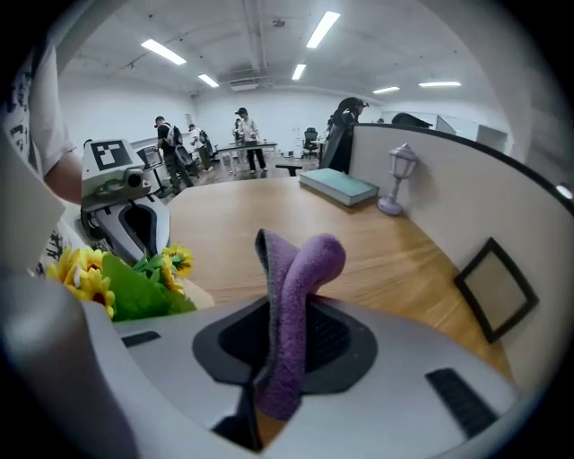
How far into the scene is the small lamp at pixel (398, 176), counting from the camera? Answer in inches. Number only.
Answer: 10.9
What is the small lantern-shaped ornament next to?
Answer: It is next to a teal book, near the partition.
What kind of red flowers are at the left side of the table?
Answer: The flowers are yellow, not red.
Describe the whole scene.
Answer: A wide fisheye view shows a wooden table with a low pale partition along its right side, and a gripper holding something soft in front. Several objects sit around the table, including artificial flowers and a small decorative lantern. Behind it is a bright white room with ceiling lights, where several people are standing near other tables.
